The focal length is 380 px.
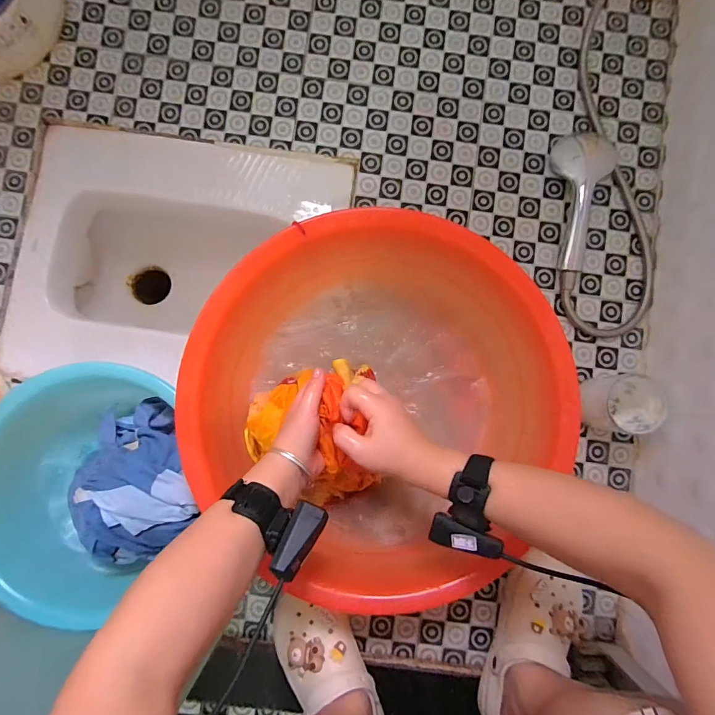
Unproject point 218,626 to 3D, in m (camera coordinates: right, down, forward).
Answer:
(-0.108, 0.211, 0.293)

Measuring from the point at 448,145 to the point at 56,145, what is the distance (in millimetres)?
607

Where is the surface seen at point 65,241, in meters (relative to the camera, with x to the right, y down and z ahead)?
(-0.463, -0.183, 0.623)

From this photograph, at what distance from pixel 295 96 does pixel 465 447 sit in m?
0.608

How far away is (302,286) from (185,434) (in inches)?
9.19

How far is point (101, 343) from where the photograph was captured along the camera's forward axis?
0.578 metres

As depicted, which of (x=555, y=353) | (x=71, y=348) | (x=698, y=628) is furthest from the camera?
(x=71, y=348)

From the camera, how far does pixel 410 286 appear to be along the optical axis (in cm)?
54.2

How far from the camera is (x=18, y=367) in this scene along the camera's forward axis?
0.576 m

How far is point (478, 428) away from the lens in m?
0.553

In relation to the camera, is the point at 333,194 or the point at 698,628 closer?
the point at 698,628

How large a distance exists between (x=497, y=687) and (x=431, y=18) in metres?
0.981

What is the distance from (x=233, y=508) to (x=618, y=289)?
614 millimetres

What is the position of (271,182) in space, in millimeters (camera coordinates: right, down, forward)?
(-134, -273, 611)

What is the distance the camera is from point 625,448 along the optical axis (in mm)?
549

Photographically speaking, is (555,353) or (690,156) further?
(690,156)

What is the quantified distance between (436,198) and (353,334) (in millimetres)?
252

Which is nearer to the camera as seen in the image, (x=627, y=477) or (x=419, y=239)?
(x=419, y=239)

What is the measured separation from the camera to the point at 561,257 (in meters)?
0.578

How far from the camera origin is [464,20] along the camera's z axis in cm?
62.4

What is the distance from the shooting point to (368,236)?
48.4cm

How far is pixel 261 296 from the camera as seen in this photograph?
1.592ft

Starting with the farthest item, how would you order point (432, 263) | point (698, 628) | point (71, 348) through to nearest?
point (71, 348) > point (432, 263) > point (698, 628)
